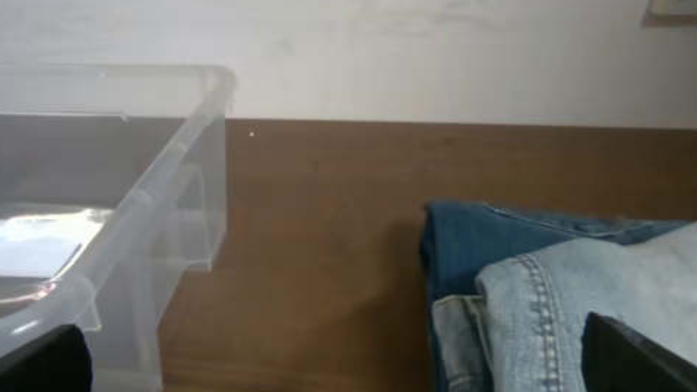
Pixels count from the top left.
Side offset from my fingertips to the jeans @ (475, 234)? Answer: 4.1 inches to the right.
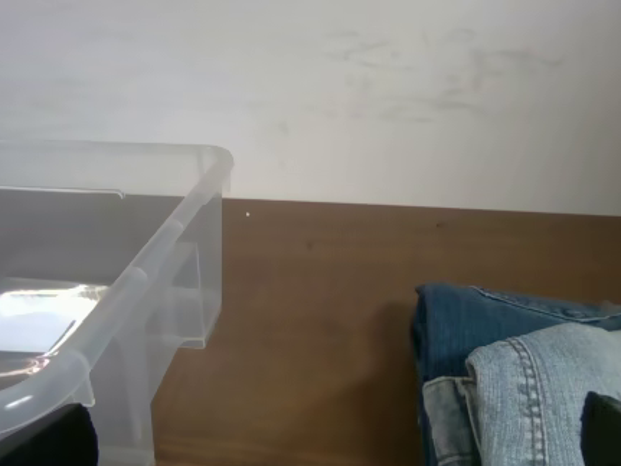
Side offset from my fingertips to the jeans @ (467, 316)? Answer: 3.9 inches to the right.
